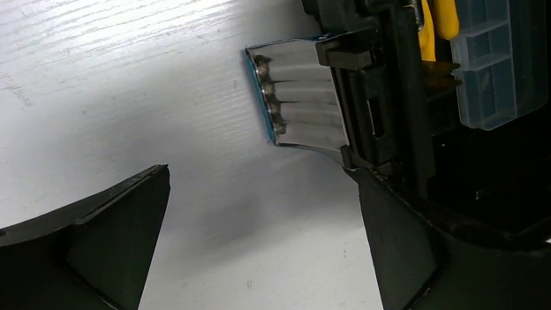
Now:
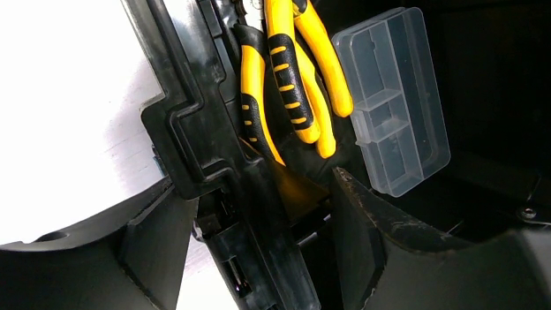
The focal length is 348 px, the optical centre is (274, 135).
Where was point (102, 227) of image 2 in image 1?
on the gripper
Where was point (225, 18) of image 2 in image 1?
out of view
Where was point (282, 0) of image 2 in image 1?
out of view
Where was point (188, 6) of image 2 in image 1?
out of view
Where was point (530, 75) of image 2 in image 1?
out of view
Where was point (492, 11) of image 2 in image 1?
out of view
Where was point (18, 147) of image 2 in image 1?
out of view
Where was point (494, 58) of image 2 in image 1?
out of view
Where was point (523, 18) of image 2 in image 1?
out of view
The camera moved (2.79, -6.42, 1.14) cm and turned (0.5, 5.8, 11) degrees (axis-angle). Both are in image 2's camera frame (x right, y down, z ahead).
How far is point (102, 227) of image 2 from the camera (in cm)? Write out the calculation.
Same point in image 1: it moves with the camera, so can't triangulate
Depth by eye ≈ 8.2 cm
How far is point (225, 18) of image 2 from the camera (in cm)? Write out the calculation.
Same point in image 1: out of view, so can't triangulate
Depth by eye ≈ 18.2 cm
